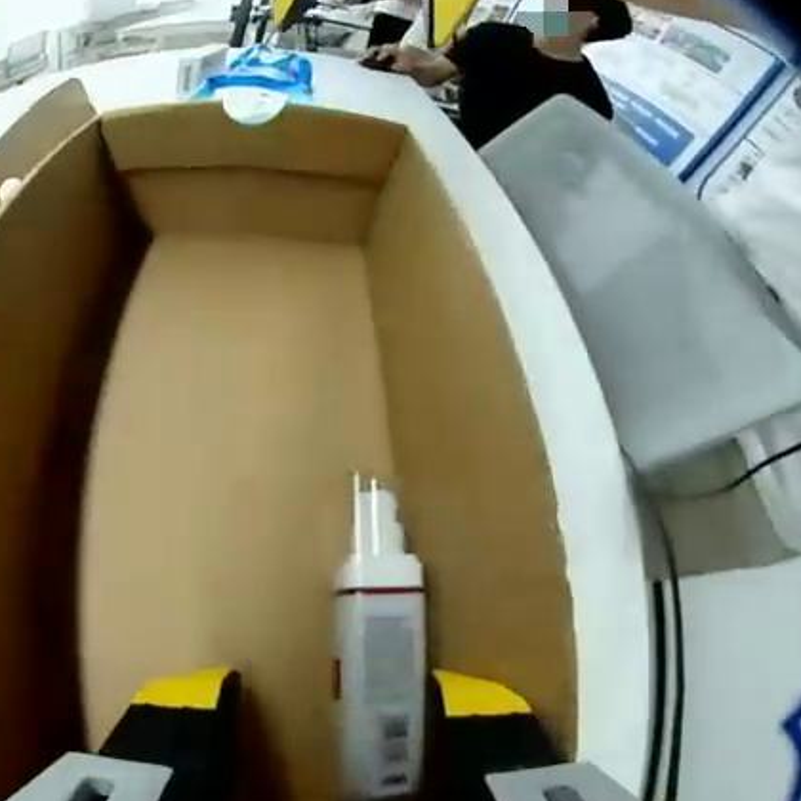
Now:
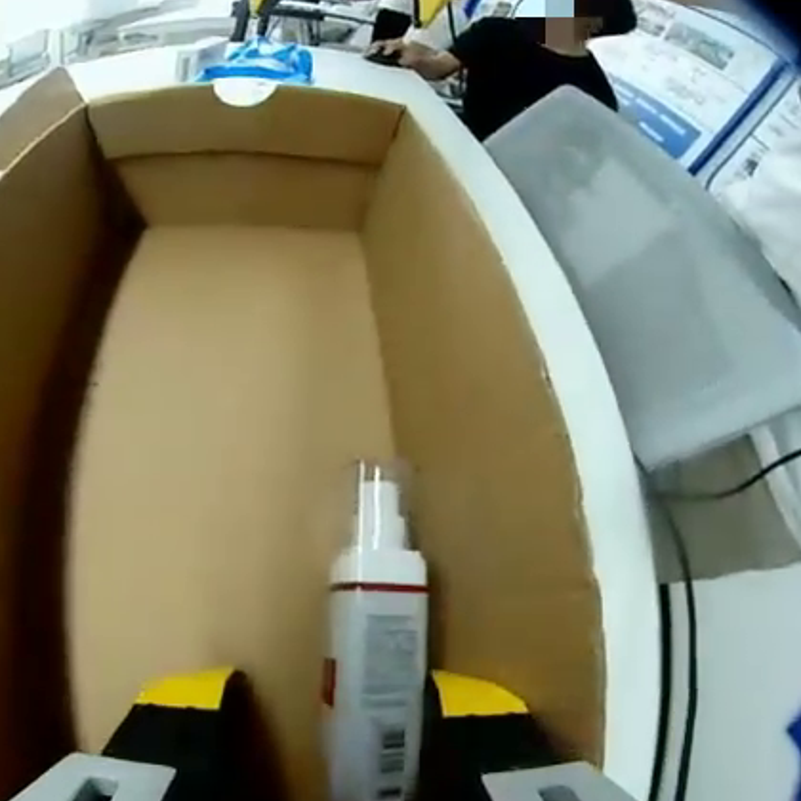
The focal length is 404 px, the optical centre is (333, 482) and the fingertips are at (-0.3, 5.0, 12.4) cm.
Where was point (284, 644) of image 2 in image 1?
[285, 643]
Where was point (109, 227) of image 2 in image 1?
[120, 238]
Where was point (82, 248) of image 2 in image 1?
[95, 259]
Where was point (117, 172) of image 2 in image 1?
[127, 184]
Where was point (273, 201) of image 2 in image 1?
[279, 215]
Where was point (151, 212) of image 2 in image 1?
[159, 223]
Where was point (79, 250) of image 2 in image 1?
[91, 262]
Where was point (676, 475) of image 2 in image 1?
[666, 476]
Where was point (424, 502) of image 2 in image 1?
[419, 509]
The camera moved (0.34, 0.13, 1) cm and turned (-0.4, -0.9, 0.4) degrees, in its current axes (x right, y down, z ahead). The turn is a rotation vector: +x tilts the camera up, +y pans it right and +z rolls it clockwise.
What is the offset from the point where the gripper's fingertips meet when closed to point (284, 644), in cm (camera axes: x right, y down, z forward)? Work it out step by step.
Match in image 1: (285, 643)
Lens distortion: small
Without the rotation = (285, 643) rotated by (0.4, 0.9, -0.4) degrees = (293, 640)
Disparity in x = 293 − 284 = 9 px, too small to triangulate
Estimated depth ≈ 12.8 cm
Right of the camera ≈ -1.7 cm
Down from the camera ≈ 5.5 cm
From the fingertips = (right, down, depth) − fingertips = (-1.7, 5.5, 12.8) − (-0.3, 5.0, 12.4) = (-1.4, 0.5, 0.4) cm
Between the fingers? yes
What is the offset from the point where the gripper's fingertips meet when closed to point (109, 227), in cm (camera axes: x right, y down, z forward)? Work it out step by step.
Match in image 1: (120, 238)
Lens distortion: too large to triangulate
Estimated depth ≈ 15.6 cm
Right of the camera ≈ -11.7 cm
Down from the camera ≈ -13.4 cm
From the fingertips = (right, down, depth) − fingertips = (-11.7, -13.4, 15.6) − (-0.3, 5.0, 12.4) = (-11.4, -18.4, 3.2) cm
Between the fingers? no
